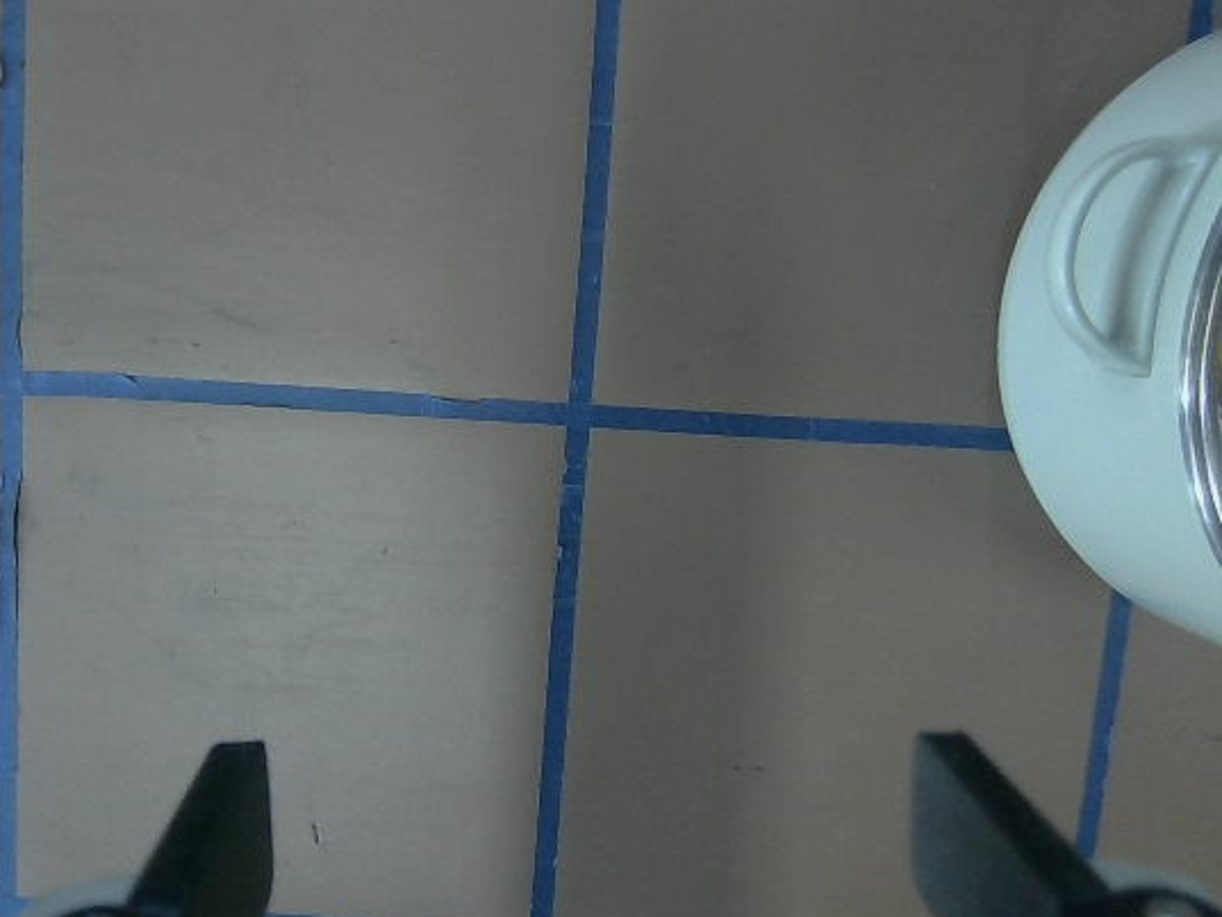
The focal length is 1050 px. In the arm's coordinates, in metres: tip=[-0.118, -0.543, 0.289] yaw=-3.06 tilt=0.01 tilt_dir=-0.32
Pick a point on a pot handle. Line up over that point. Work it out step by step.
Pot handle: pixel (1184, 158)
Where the gripper would land: (534, 449)
Gap right in the image: about 0.202 m
Gap up in the image: about 0.109 m
Image right, in the arm's axes = (cos(yaw), sin(yaw)) = (cos(-3.06), sin(-3.06)) = (-0.997, -0.082)
Image up, in the arm's axes = (-sin(yaw), cos(yaw)) = (0.082, -0.997)
Move = gap right * image right + gap up * image up = 0.202 * (-0.997, -0.082) + 0.109 * (0.082, -0.997) = (-0.192, -0.125) m
Target = tip + move = (-0.118, -0.543) + (-0.192, -0.125) = (-0.310, -0.668) m
Distance to move = sqrt((-0.192)^2 + (-0.125)^2) = 0.229 m
Lined up before moving (within 0.02 m)? 0.229 >= 0.02, so no
